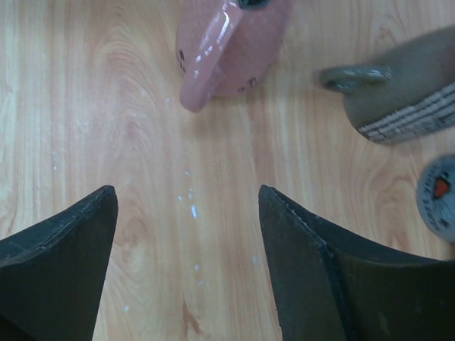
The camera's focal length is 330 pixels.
Q: Would it be a mistake to describe the handle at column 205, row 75 as being to the right of the mug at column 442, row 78 in this photo?
A. yes
B. no
A: A
Q: If the handle tows the mug behind it, which way is the pair heading in the image, left or right?
A. right
B. left
A: B
